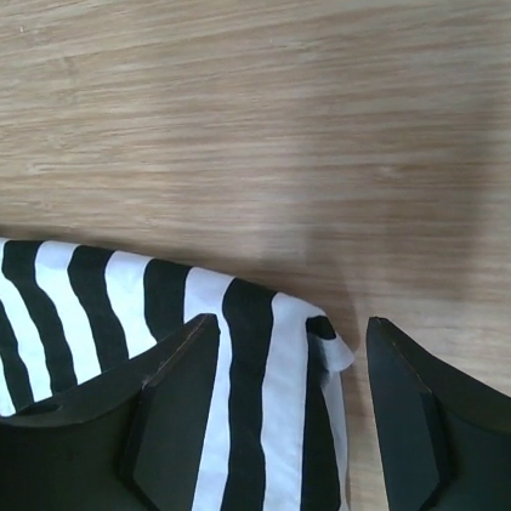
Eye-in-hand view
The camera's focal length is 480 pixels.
Along the tool's pointing axis, how far past the tip is the striped cloth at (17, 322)?
Answer:
4.7 cm.
How far must the arm move sideways so the gripper is aligned with the striped cloth?
Answer:
13.7 cm to the left.
